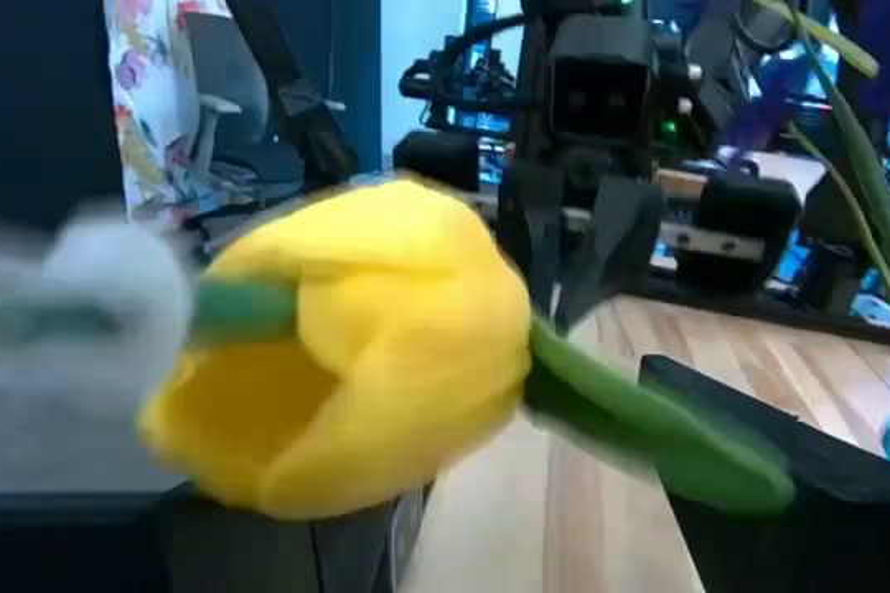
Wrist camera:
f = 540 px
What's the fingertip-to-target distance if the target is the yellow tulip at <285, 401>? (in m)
roughly 0.060 m

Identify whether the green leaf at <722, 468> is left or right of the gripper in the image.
right

